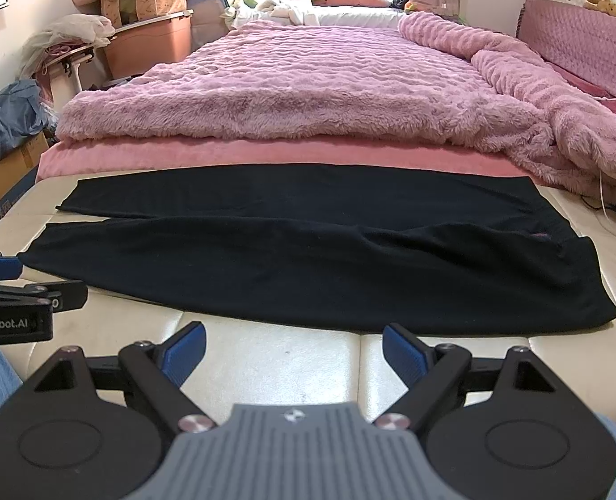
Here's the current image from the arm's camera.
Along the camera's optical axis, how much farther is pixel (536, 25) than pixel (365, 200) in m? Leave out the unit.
0.926
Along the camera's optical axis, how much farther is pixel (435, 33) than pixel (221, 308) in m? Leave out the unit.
0.963
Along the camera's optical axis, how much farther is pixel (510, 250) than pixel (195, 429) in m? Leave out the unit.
0.300
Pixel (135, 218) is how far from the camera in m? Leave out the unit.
0.471
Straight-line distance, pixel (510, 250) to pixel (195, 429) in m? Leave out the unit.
0.407
